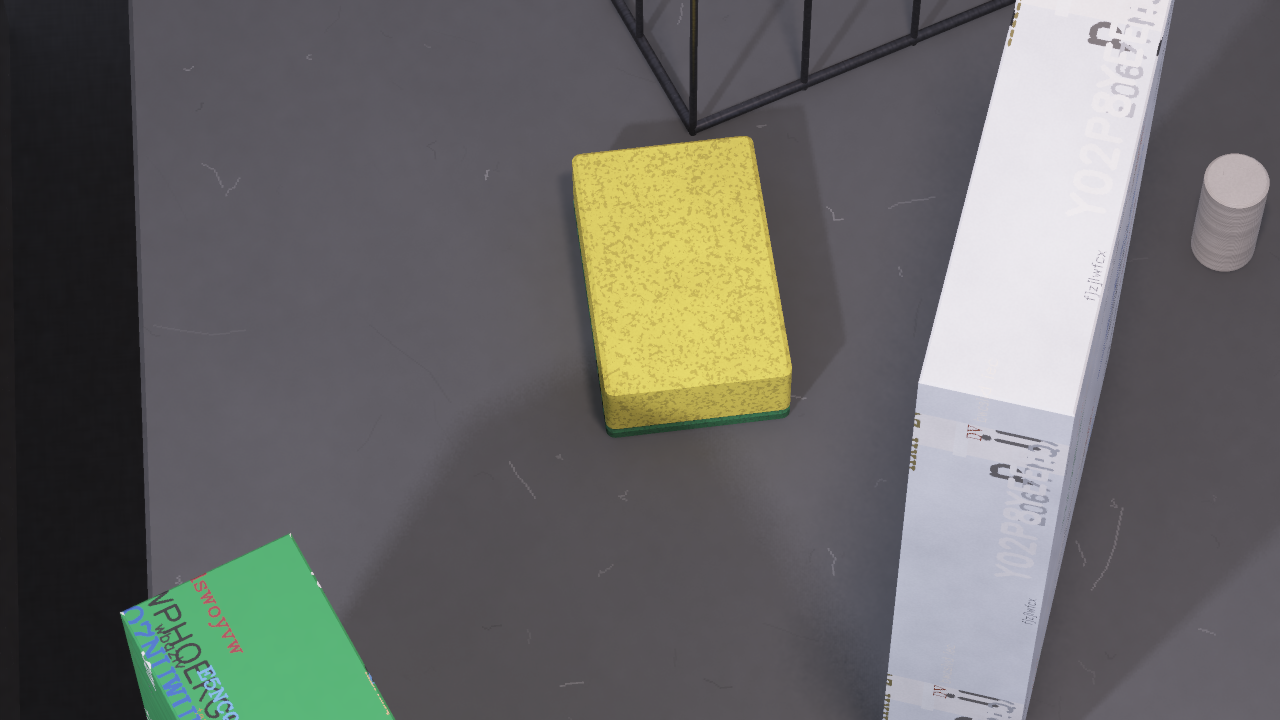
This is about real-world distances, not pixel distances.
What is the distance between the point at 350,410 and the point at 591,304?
105 mm

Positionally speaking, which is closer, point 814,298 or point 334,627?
point 334,627

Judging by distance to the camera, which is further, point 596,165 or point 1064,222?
point 596,165

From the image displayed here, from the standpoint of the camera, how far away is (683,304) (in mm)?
1618

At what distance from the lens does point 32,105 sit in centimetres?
265.4

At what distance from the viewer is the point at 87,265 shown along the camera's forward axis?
2.592 m

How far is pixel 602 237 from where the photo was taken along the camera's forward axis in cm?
163.3

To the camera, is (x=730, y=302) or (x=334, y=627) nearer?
(x=334, y=627)

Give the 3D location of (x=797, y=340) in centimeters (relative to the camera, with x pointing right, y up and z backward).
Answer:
(6.3, 0.8, -165.1)

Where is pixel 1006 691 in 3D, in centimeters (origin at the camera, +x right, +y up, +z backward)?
(13.2, -12.0, -148.1)

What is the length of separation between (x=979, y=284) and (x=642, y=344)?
0.302m

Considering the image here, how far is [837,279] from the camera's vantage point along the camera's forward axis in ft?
5.465

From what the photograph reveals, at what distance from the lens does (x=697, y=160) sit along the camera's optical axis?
5.419ft

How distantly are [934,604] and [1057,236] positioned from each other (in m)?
0.165

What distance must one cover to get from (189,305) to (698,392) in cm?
21.6

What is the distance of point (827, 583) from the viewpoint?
159.6 centimetres

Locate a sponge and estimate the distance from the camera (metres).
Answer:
(681, 287), 1.621 metres

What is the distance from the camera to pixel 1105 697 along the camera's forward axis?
157.0 cm
